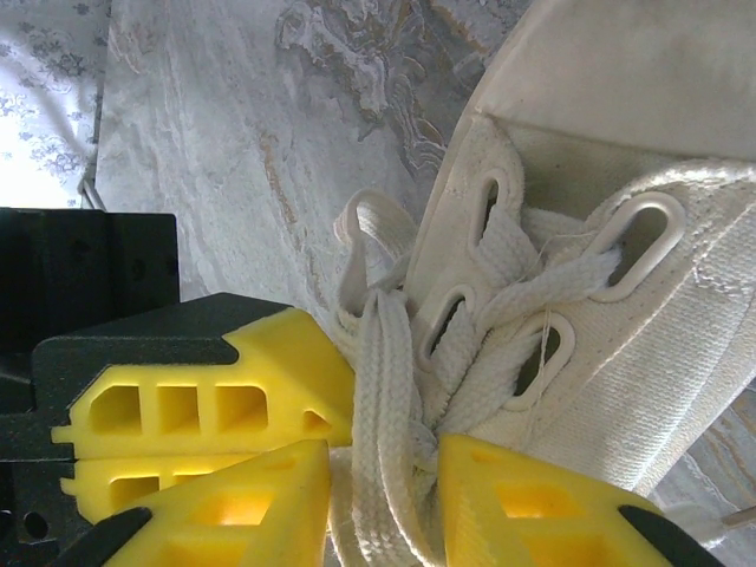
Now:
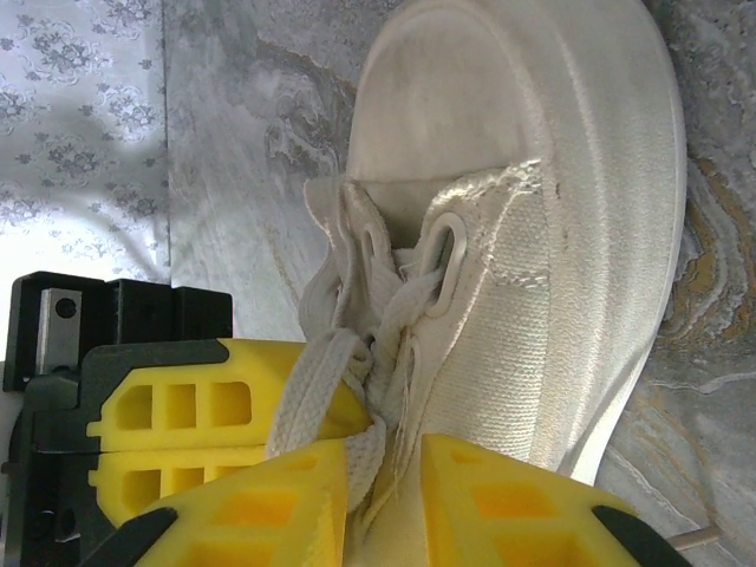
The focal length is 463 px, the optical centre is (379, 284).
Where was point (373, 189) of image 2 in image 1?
[526, 134]
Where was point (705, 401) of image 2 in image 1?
out of view
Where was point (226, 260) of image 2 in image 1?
[189, 155]
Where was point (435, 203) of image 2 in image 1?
[651, 182]
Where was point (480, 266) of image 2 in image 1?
[688, 263]
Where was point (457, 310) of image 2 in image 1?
[644, 303]
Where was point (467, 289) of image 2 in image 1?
[663, 285]
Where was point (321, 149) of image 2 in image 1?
[364, 56]
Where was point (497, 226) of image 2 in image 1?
[729, 226]
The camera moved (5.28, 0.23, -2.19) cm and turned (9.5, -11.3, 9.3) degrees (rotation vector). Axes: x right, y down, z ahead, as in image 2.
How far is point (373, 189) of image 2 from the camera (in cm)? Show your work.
Same point in image 1: (526, 134)
Lens distortion: small
Without the rotation = (526, 134) rotated by (-9.5, 11.3, -9.3) degrees = (603, 177)
Shift in x = 603 - 373 = 230 px
Pixels from centre = 603 - 379 = 224 px
Depth = (focal length * move right - pixels from centre * move ahead) / shift = (463 * 5.28 - 224 * (-2.19)) / 230 = (2444.64 - (-490.56)) / 230 = 2935.2 / 230 = 12.8 cm
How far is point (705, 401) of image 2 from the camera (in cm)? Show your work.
Same point in image 1: out of view, so can't triangulate
Depth by eye ~ 10.9 cm
